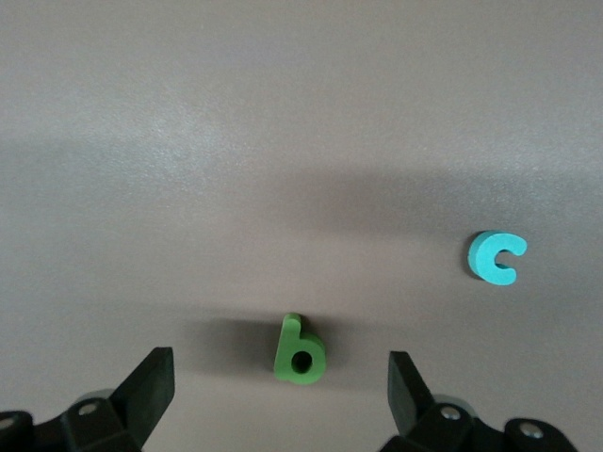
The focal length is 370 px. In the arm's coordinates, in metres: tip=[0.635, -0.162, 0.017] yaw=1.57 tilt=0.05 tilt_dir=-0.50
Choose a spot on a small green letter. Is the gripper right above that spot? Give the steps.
Small green letter: at (300, 362)
Spot straight below the gripper: (283, 355)
Gap right in the picture: about 0.008 m
Gap up in the picture: about -0.008 m
Picture right, in the arm's axes = (cos(yaw), sin(yaw)) = (cos(1.57), sin(1.57)) = (0.001, 1.000)
Picture up, in the arm's axes = (-sin(yaw), cos(yaw)) = (-1.000, 0.001)
Move = gap right * picture right + gap up * picture up = 0.008 * (0.001, 1.000) + (-0.008) * (-1.000, 0.001) = (0.008, 0.008) m
New position = tip + move = (0.635, -0.162) + (0.008, 0.008) = (0.643, -0.154) m
Length of the move = sqrt(0.008^2 + 0.008^2) = 0.011 m
Lined up (within 0.02 m)? 0.011 < 0.02, so yes
